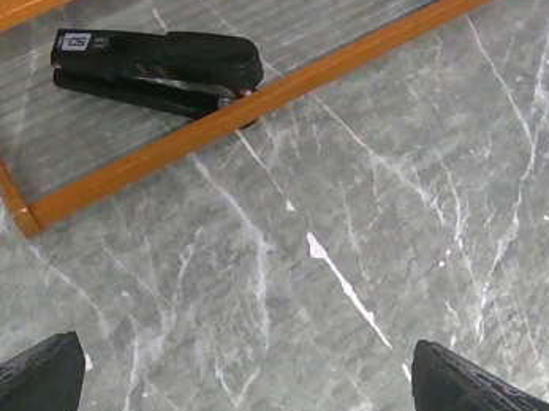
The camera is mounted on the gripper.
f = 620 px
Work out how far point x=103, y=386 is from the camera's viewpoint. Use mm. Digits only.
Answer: 389
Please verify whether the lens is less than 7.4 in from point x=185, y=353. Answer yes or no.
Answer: No
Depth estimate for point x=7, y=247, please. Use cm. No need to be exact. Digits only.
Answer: 42
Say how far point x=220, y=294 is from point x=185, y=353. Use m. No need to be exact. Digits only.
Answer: 0.05
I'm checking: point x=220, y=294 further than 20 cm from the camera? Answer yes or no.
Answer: Yes
